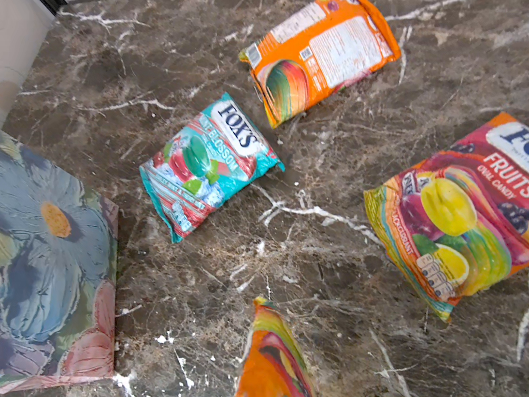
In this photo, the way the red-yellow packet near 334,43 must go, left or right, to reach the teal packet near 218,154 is left.
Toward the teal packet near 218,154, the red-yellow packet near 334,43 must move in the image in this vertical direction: down.
